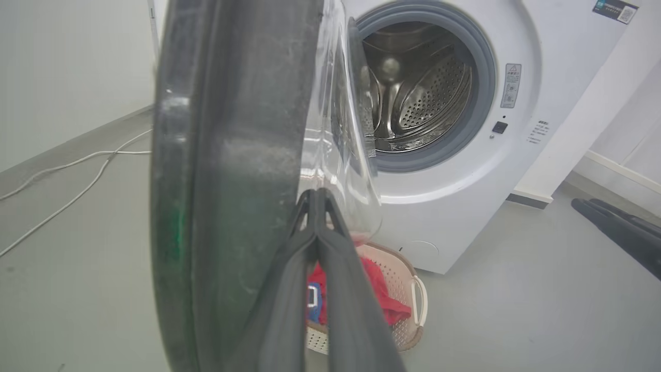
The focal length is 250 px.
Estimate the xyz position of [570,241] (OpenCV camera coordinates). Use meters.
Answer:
(1.041, 0.267, 1.032)

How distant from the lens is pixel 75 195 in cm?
76.4

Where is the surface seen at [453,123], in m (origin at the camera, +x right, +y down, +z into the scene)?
(0.275, -0.121, 0.549)

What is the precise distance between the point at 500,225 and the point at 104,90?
164.6 centimetres

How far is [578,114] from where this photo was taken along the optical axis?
38.34 inches

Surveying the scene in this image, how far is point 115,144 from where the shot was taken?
39.20 inches

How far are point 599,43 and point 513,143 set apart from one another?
20.6 cm

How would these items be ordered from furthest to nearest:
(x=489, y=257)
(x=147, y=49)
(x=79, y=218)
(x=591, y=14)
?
1. (x=147, y=49)
2. (x=489, y=257)
3. (x=79, y=218)
4. (x=591, y=14)

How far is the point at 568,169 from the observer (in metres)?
1.114

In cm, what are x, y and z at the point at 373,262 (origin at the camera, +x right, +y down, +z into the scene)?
(11.6, 21.1, 64.1)

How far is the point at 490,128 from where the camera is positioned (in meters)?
0.508

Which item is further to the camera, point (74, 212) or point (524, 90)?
point (74, 212)

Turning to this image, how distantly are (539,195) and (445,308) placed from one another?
91.2 cm

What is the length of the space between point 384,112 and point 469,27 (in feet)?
1.595

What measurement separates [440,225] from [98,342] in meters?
0.784

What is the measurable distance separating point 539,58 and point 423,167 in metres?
0.283

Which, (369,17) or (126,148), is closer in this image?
(369,17)

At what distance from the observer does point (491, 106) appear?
48.7cm

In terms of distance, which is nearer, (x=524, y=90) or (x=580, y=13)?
(x=580, y=13)

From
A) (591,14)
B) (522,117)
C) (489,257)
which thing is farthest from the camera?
(489,257)

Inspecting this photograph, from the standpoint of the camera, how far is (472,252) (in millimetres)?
883

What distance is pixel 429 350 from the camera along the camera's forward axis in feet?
1.935

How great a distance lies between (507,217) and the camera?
1.096 m
